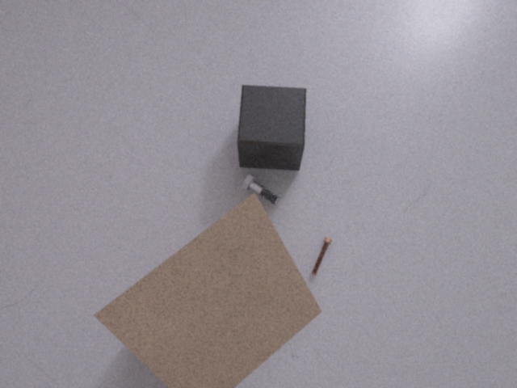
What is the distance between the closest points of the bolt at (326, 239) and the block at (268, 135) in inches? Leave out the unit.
1.7
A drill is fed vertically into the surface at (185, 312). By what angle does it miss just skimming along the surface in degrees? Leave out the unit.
40
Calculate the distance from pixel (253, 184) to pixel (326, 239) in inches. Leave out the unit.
2.1
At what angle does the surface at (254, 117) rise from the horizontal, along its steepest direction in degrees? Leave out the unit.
0
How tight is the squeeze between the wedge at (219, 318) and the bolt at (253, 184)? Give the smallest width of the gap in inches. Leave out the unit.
0.7
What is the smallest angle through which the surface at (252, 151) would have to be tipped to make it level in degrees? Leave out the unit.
90
